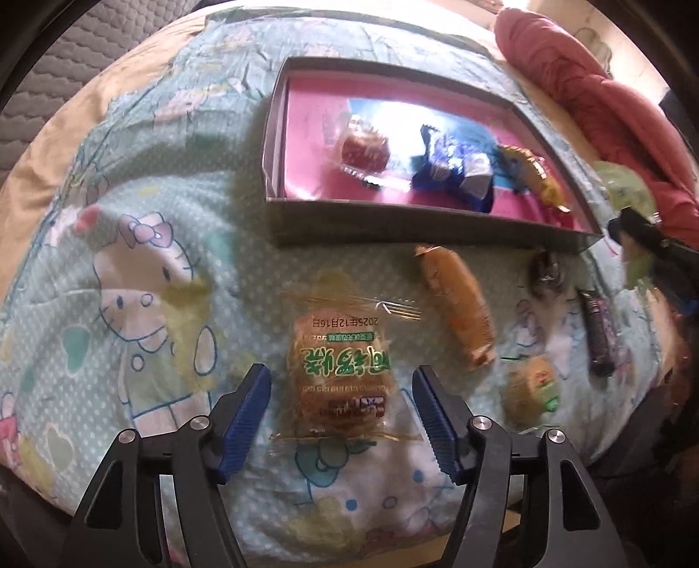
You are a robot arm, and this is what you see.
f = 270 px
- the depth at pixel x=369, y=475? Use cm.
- 10.3 cm.
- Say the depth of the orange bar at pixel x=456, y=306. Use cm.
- 12.9 cm or so.
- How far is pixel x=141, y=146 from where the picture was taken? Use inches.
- That's 5.9 in.
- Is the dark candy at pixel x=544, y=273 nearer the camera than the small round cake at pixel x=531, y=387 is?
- No
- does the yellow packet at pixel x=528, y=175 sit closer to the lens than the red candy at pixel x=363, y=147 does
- No
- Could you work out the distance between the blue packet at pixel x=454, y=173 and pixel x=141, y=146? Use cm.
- They're about 24.7 cm apart.
